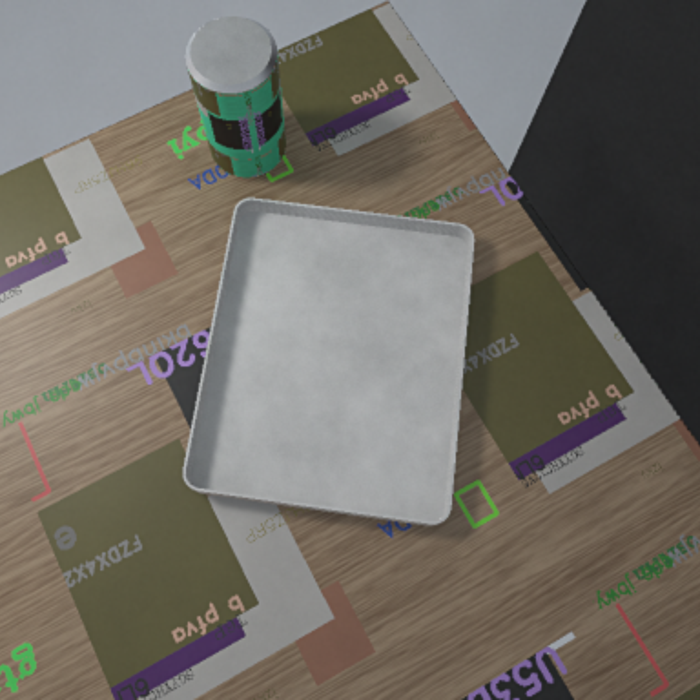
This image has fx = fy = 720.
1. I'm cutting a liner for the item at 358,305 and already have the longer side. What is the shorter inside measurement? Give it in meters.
0.192
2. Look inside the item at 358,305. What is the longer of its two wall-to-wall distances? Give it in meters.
0.235
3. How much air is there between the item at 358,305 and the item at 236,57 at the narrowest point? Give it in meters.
0.029
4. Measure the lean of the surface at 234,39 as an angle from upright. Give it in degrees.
90
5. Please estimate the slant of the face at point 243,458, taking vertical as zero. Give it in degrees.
90
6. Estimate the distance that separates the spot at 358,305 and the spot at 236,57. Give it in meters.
0.206
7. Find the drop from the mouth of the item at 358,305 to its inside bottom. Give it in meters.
0.020
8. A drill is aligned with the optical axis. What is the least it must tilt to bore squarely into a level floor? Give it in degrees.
17
